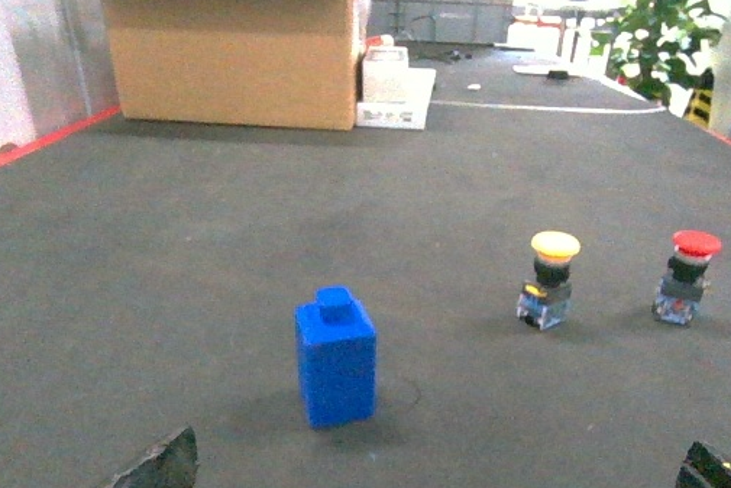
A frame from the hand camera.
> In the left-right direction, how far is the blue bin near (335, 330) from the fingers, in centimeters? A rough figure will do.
Left: 4 cm.
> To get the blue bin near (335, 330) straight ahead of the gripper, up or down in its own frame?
Down.
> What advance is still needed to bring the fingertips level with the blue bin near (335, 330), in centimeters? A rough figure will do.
25 cm.
